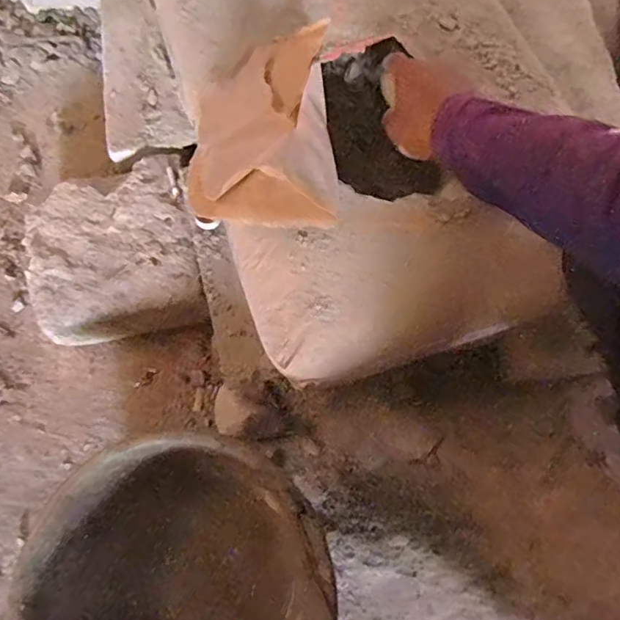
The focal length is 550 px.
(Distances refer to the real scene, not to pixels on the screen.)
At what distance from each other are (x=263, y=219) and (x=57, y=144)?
1.613 feet

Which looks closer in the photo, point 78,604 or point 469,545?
point 78,604

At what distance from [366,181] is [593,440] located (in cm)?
38.4

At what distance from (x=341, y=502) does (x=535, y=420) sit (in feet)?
0.794

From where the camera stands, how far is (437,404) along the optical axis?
659 mm

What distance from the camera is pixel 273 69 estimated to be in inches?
19.45

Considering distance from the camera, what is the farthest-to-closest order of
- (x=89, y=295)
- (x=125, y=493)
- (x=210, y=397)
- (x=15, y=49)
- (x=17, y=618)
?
(x=15, y=49), (x=210, y=397), (x=89, y=295), (x=125, y=493), (x=17, y=618)

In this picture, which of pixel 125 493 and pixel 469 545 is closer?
pixel 125 493

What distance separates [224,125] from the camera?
48.7 centimetres

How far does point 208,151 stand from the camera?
0.483 meters

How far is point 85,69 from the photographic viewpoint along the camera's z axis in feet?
2.629

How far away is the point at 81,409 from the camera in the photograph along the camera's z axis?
2.148 ft

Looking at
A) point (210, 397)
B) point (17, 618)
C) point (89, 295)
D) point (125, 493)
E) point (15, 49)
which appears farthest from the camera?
point (15, 49)

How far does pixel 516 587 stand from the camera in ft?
1.966

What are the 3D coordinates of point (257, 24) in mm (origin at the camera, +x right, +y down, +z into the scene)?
(-55, -295, 548)

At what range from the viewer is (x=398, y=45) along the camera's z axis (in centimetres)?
54.5

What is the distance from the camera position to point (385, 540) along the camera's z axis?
62.0cm

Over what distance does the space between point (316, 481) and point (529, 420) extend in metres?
0.255

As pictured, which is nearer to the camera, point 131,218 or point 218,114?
point 218,114

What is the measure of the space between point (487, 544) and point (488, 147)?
0.436 metres

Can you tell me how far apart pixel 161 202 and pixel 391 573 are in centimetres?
48.5

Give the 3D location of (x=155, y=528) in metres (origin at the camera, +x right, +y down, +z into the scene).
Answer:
(-0.141, 0.198, 0.509)

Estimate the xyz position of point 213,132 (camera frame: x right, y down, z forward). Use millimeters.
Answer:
(-89, -164, 493)
